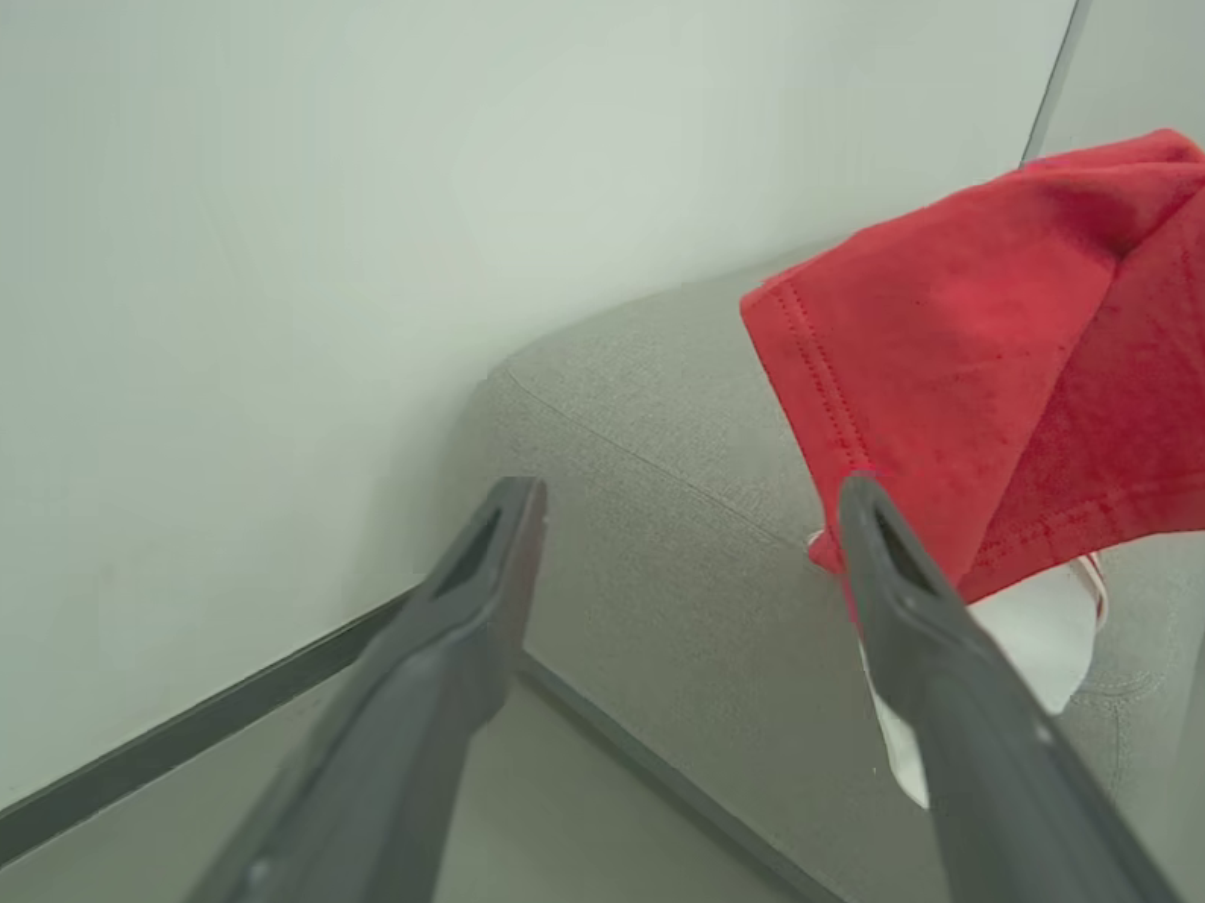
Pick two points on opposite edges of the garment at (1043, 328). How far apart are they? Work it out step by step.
Physical size ≈ 12.3 cm
Edge pixels: (1008, 174), (1094, 550)
Apparent size = √((1094 − 1008)² + (550 − 174)²) = 386 px
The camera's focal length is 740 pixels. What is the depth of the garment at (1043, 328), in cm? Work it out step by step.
Depth = focal length × physical size ÷ apparent size = 740 × 12.3 ÷ 386 = 23.6 cm
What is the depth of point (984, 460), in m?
0.224
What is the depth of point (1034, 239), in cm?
21.8
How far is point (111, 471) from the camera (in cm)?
46.2
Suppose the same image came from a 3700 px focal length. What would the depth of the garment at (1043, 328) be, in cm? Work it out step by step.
Depth = focal length × physical size ÷ apparent size = 3700 × 12.3 ÷ 386 = 117.9 cm
